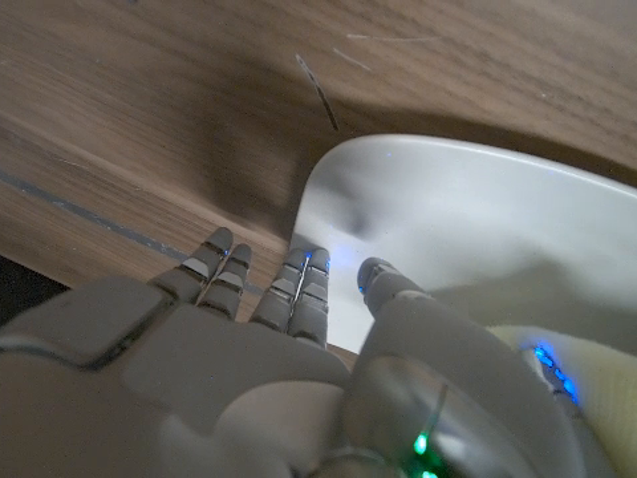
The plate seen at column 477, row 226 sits 129 mm from the camera.
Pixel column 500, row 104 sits 114 mm from the camera.
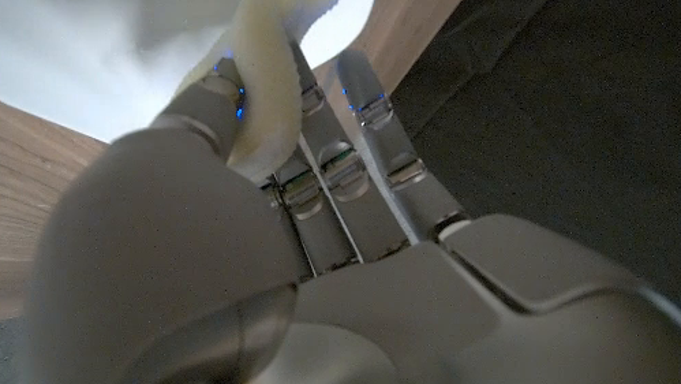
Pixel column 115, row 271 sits 41 mm from the camera.
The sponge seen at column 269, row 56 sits 100 mm from the camera.
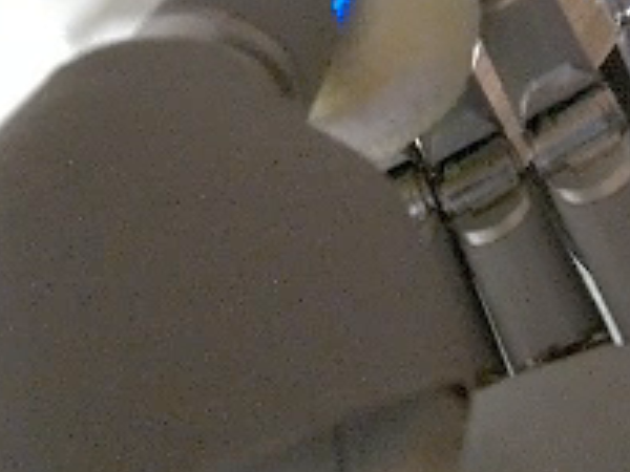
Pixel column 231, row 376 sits 50 mm from the camera.
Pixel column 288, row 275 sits 55 mm from the camera.
